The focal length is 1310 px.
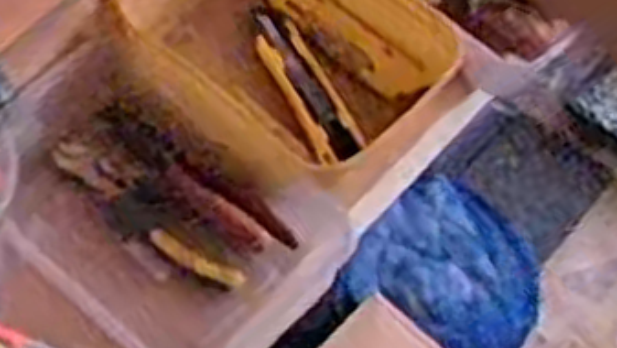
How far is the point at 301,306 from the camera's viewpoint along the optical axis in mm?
805

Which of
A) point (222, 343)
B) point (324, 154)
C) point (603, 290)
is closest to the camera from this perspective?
point (222, 343)

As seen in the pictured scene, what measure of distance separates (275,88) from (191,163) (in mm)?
88

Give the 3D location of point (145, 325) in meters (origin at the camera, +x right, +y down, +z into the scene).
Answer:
(-0.101, 0.094, 0.822)

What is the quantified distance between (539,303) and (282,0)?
0.969 ft

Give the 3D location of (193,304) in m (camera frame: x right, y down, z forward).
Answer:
(-0.071, 0.081, 0.820)

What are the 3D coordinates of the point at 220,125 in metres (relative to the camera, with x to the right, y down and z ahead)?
(-0.056, -0.031, 0.840)

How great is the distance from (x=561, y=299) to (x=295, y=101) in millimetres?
258

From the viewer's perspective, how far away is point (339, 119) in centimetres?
89.8

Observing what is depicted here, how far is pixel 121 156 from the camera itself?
86.2cm

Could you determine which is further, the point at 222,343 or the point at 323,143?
the point at 323,143

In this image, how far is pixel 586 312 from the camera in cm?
98.0

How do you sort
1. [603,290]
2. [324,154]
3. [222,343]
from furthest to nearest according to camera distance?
[603,290] → [324,154] → [222,343]

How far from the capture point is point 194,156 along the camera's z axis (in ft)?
2.819

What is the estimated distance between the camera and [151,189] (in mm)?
849

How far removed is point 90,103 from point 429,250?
0.273 m

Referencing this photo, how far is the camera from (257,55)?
91.0 centimetres

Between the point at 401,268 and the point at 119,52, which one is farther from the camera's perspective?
the point at 401,268

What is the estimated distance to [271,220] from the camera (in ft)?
2.761

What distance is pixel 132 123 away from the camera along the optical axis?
2.854ft

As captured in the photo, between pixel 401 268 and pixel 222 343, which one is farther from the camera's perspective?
pixel 401 268

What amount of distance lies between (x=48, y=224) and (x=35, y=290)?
61mm

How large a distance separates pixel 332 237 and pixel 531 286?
0.238 meters
